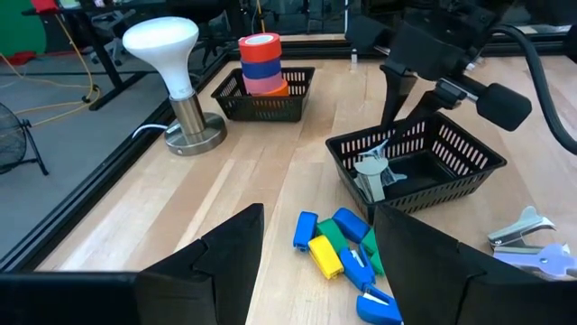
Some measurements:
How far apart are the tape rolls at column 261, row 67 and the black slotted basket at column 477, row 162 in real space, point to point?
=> about 31.8 cm
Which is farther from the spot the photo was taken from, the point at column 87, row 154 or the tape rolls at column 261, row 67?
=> the point at column 87, row 154
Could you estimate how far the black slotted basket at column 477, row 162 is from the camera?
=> about 33.1 cm
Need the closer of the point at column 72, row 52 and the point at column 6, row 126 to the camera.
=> the point at column 6, row 126
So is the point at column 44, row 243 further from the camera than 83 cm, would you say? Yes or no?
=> no
